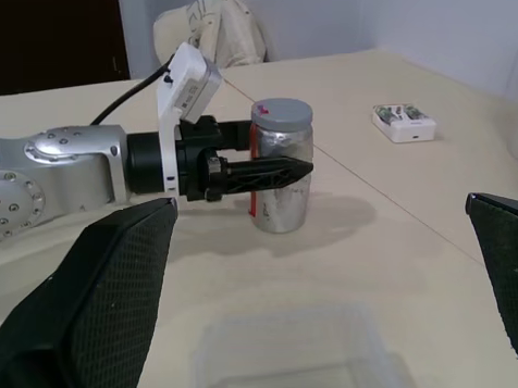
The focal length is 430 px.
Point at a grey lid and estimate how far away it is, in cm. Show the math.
Position in the image: (273, 114)
Endpoints: (251, 114), (311, 114)
Span in the image = 311 - 251 = 60 px
True span ~ 4.7 cm
Depth = focal length * true span / span in the image = 430 * 4.7 / 60 = 33.7 cm
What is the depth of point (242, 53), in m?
1.271
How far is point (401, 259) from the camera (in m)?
0.362
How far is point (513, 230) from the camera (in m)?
0.084
